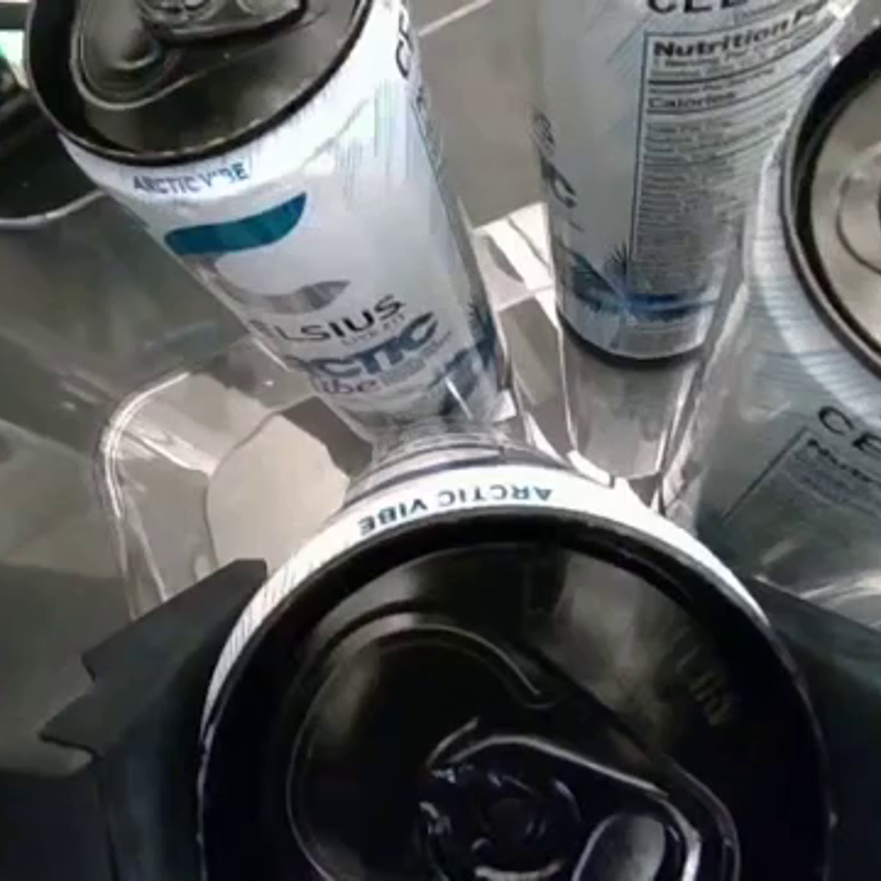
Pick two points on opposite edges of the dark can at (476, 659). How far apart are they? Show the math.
True span ≈ 5.4 cm
Edge pixels: (221, 659), (786, 659)
Span in the image = 786 - 221 = 565 px
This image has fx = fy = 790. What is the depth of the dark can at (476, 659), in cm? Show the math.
Depth = focal length · true span / span in the image = 790 · 5.4 / 565 = 7.6 cm
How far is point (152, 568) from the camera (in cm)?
27.0
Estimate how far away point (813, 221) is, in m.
0.086
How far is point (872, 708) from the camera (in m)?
0.067
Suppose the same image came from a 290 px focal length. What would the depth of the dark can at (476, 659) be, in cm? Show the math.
Depth = focal length · true span / span in the image = 290 · 5.4 / 565 = 2.8 cm
